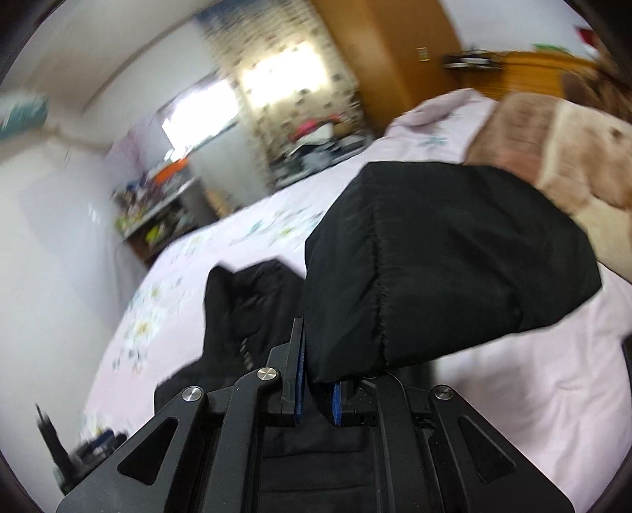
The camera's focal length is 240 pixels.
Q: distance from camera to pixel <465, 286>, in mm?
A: roughly 100 mm
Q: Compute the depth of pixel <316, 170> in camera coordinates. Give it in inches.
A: roughly 56.0 in
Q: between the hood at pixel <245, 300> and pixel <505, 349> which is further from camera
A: the hood at pixel <245, 300>
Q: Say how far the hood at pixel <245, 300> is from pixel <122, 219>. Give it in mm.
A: roughly 1697 mm
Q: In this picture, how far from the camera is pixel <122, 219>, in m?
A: roughly 1.416 m
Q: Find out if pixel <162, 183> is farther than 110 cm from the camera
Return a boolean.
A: true
